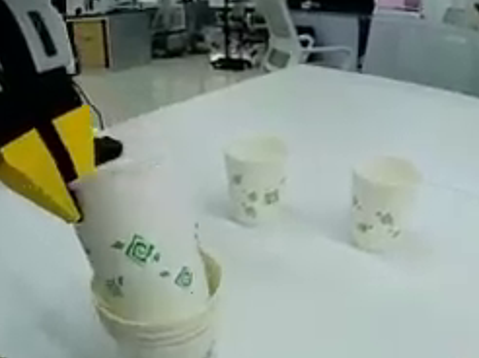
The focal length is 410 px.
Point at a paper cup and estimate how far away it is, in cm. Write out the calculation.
Pixel: (257, 156)
Edge pixels: (256, 137), (256, 224)
Size in the image = 224 - 137 = 87 px
Real size ≈ 9.7 cm
Distance from the camera = focal length × real size / size in the image = 410 × 9.7 / 87 = 45.7 cm
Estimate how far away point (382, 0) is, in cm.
281.2
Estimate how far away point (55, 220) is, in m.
0.465
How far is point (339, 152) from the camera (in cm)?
63.3
